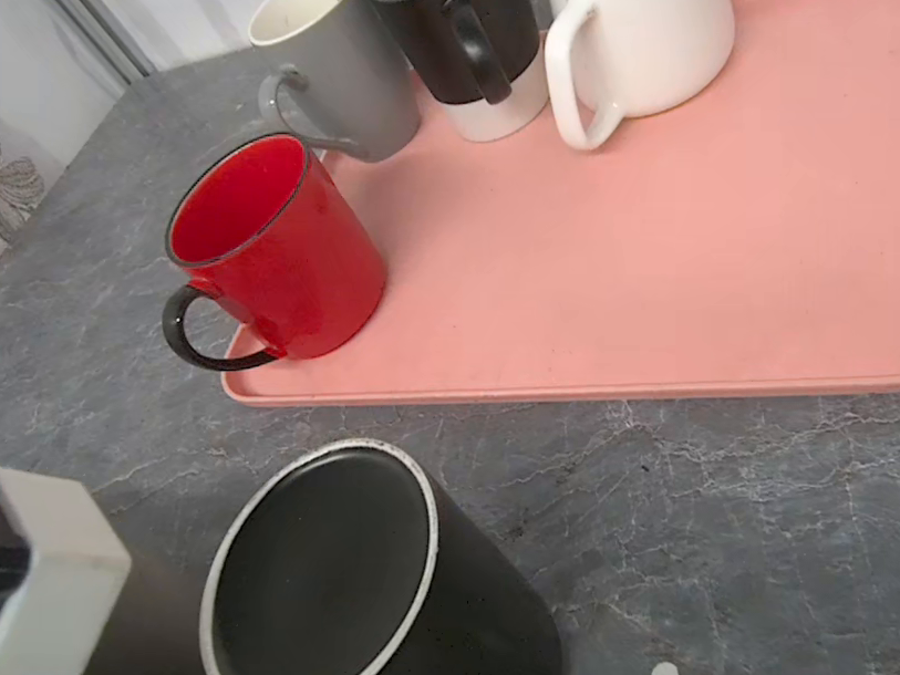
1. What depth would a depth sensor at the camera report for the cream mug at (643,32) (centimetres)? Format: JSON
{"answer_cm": 38.0}
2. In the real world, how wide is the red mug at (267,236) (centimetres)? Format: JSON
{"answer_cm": 10.9}
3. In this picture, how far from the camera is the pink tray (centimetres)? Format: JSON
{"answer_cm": 33.9}
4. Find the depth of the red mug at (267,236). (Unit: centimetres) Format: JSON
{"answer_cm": 35.8}
